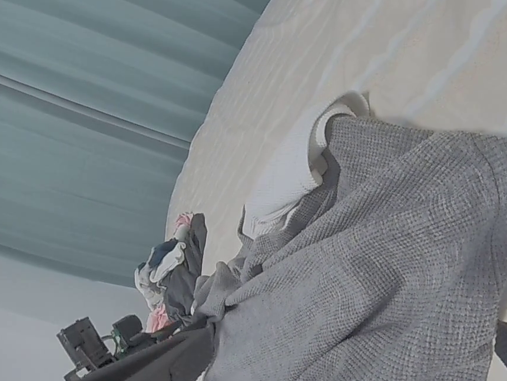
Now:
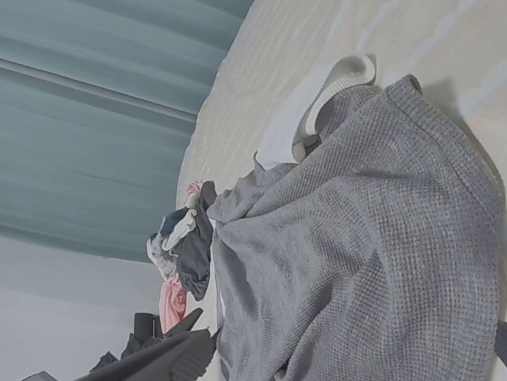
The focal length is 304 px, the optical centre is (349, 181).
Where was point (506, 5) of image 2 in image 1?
[495, 68]
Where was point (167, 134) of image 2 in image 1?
[159, 159]
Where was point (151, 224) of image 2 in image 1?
[139, 250]
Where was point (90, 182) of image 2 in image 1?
[80, 204]
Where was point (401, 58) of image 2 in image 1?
[391, 114]
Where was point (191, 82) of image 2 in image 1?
[185, 110]
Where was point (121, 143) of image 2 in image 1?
[113, 166]
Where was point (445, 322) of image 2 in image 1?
out of view
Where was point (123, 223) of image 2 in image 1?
[111, 246]
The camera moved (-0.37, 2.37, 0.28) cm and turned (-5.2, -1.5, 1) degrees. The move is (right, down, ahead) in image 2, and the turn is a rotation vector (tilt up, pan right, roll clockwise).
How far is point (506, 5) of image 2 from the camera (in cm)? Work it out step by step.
Match in image 1: (495, 68)
Lens distortion: too large to triangulate
Depth ≈ 17.0 cm
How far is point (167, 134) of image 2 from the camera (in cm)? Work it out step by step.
Match in image 1: (159, 159)
Lens distortion: too large to triangulate
Depth ≈ 159.2 cm
